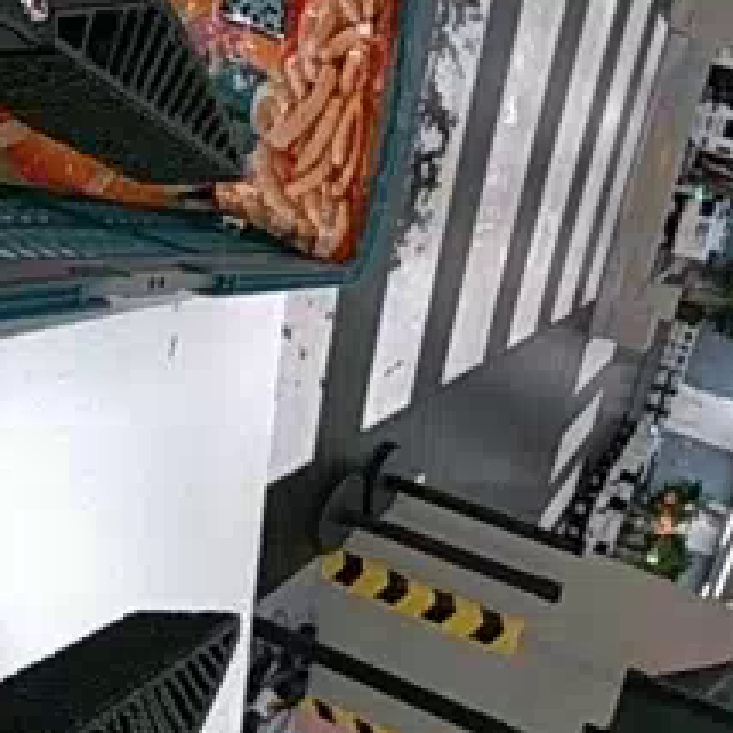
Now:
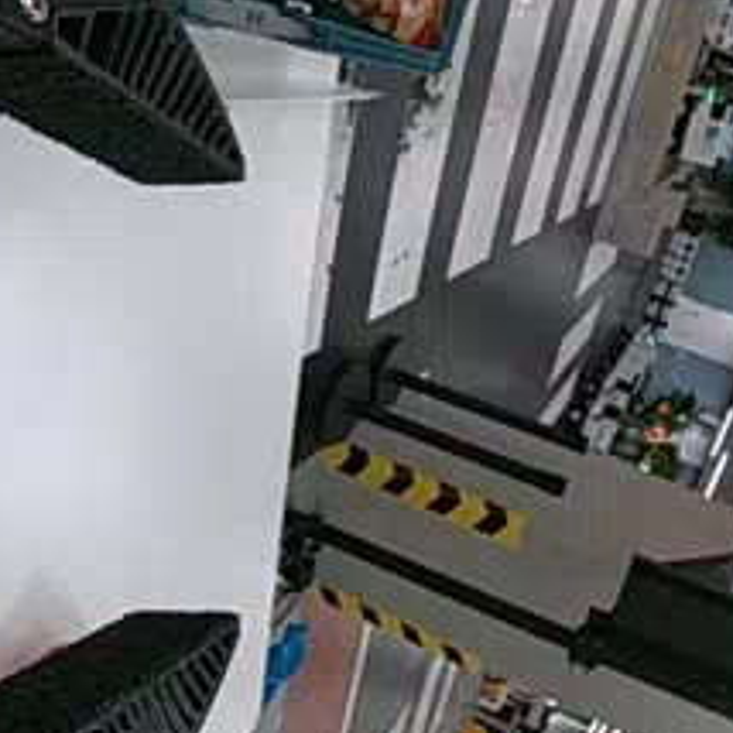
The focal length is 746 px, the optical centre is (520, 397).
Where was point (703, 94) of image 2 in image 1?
[692, 192]
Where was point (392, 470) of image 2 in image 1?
[386, 579]
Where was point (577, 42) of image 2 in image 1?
[563, 157]
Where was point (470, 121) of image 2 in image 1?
[460, 235]
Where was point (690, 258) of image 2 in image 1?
[689, 347]
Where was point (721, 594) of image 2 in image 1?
[719, 708]
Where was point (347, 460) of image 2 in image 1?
[342, 569]
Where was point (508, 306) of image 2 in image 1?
[506, 405]
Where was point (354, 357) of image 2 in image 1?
[349, 466]
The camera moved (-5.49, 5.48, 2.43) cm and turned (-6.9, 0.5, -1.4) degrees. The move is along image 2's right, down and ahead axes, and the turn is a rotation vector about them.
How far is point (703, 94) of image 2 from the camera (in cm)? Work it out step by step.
In image 1: (692, 192)
Lens distortion: small
With the camera's turn undone = (692, 192) rotated by (6.9, -0.5, 1.4) degrees = (698, 97)
Shift in x = 698 − 703 = -5 px, too small to triangulate
Estimated depth ≈ 843.5 cm
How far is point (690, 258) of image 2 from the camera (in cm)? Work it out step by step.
In image 1: (689, 347)
Lens distortion: small
With the camera's turn undone = (689, 347) rotated by (6.9, -0.5, 1.4) degrees = (687, 260)
Shift in x = 687 − 690 = -3 px, too small to triangulate
Estimated depth ≈ 1505.1 cm
